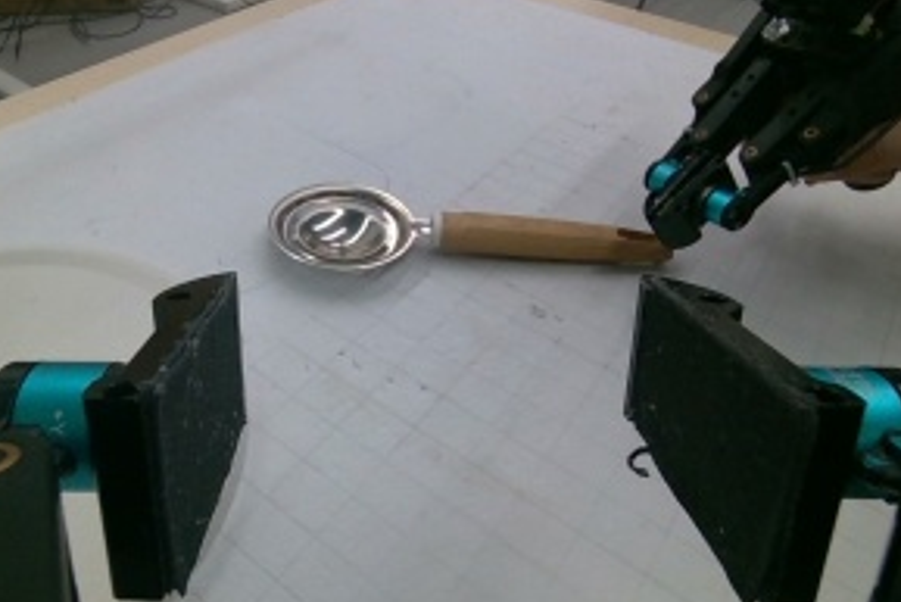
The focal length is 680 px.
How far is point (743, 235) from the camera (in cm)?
37.2
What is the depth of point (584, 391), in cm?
28.1
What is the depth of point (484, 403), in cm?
27.4
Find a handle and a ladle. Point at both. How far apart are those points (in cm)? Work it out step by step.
Handle: pixel (478, 235), depth ~ 33.1 cm
Ladle: pixel (344, 229), depth ~ 33.8 cm
Offset across the image ~ 6.6 cm
Depth offset = 33.8 - 33.1 = 0.7 cm
Distance = sqrt(offset across the image**2 + depth offset**2) = sqrt(6.6**2 + 0.7**2) = 6.6 cm
